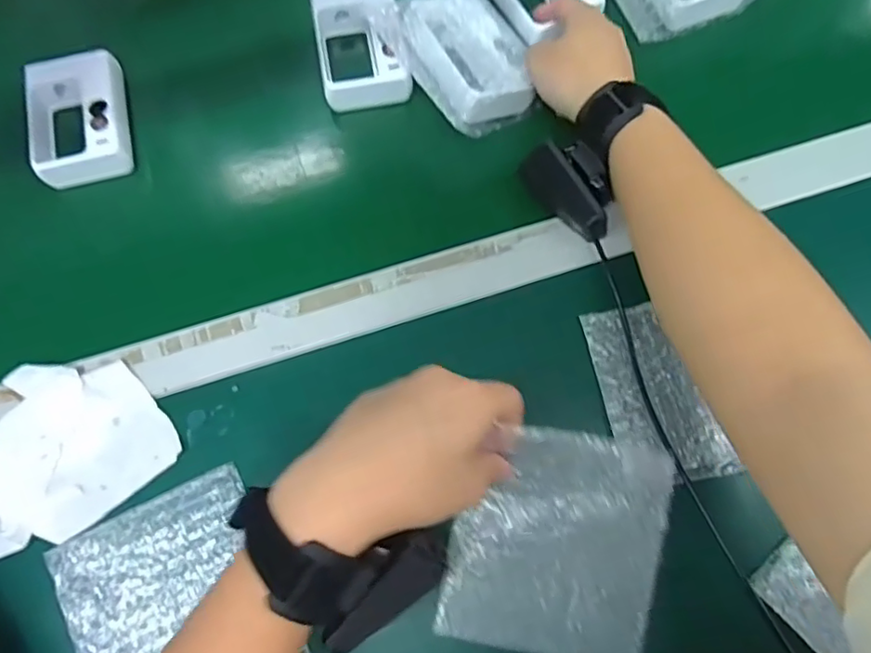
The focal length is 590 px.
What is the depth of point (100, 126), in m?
0.433
